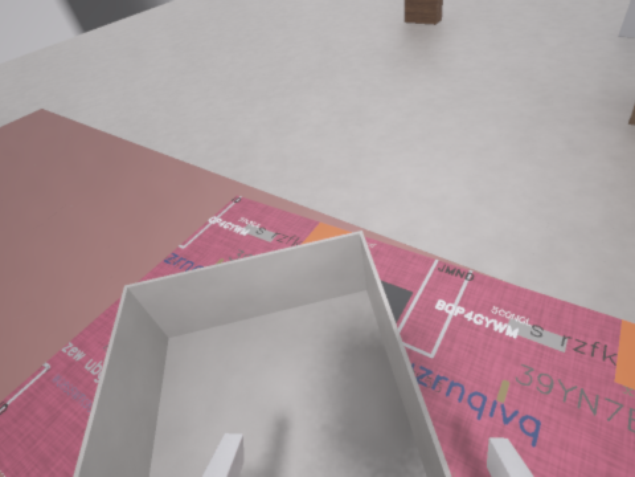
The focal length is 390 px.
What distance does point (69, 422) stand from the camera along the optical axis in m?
0.361

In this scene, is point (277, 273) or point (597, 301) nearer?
point (277, 273)

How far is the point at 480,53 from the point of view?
2.275 m

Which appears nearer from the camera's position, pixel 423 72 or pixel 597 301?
pixel 597 301

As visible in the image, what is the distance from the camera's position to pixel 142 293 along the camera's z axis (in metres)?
0.355

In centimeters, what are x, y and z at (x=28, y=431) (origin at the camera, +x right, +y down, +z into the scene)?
(-25.6, 17.1, 36.2)

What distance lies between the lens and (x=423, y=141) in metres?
1.690

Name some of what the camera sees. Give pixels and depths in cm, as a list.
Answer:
- bin [262,372]: 35.8 cm

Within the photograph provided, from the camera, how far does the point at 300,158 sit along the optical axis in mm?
1747

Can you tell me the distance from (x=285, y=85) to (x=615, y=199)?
1.831 meters

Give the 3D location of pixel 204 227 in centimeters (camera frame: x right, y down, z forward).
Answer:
(-15.0, -1.6, 52.9)

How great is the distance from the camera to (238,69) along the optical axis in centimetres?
267.7

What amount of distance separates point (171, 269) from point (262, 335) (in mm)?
165

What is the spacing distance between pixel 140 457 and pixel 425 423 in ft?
0.730

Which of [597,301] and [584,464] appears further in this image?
[597,301]

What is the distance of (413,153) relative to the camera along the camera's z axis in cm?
163.6

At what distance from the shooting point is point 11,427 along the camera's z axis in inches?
14.49

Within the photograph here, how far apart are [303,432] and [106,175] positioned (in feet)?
1.842
